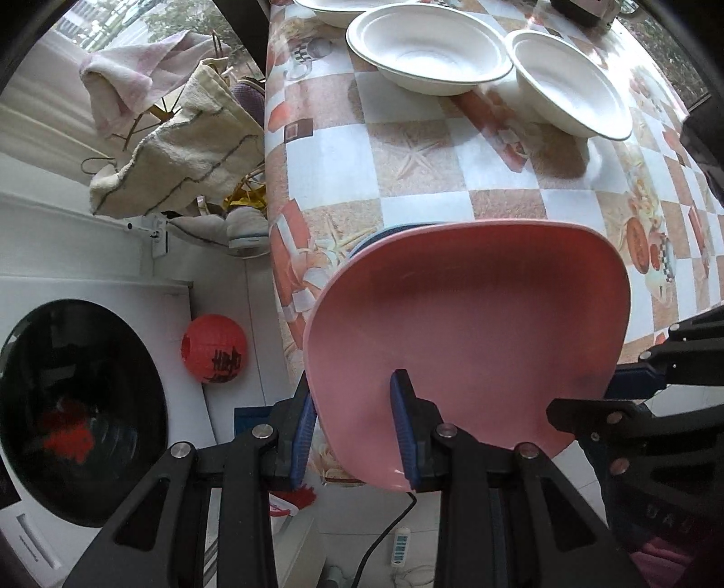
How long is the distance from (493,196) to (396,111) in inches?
3.73

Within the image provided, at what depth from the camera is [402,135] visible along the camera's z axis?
0.556 feet

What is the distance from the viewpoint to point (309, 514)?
68.7cm

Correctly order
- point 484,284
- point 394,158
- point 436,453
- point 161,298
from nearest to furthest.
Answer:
1. point 436,453
2. point 484,284
3. point 394,158
4. point 161,298

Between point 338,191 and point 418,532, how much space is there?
96.7cm

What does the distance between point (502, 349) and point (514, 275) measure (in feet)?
0.126

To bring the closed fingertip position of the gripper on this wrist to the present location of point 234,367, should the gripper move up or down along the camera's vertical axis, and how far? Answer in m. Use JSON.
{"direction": "down", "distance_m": 0.121}

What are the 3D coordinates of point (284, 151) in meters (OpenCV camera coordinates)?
(-0.056, -0.112, 0.177)

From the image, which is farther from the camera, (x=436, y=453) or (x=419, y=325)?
(x=419, y=325)

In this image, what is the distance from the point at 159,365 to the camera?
0.547 m

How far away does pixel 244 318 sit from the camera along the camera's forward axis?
70.8cm

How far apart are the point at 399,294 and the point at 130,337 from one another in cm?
62.3

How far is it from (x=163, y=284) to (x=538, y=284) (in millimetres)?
762

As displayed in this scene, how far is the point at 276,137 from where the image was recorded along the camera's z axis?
0.180 m

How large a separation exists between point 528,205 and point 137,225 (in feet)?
3.282

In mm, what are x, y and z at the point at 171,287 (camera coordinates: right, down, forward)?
(-506, -48, 624)

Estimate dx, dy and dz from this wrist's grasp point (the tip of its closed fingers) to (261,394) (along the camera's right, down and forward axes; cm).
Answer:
(-27.1, 21.0, 57.7)

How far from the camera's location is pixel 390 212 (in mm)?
170

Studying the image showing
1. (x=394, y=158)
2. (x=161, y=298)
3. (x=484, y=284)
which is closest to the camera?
(x=484, y=284)

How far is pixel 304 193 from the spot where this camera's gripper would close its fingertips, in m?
0.124

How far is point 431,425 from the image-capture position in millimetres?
79

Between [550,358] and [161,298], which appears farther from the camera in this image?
[161,298]

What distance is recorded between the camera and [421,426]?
7.9 centimetres

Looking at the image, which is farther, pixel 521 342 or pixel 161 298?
pixel 161 298

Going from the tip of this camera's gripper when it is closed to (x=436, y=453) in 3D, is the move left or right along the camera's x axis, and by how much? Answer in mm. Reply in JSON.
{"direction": "right", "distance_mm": 22}

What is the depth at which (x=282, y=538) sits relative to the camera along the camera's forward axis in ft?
1.913

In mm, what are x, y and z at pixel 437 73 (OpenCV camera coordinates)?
(48, -144, 125)
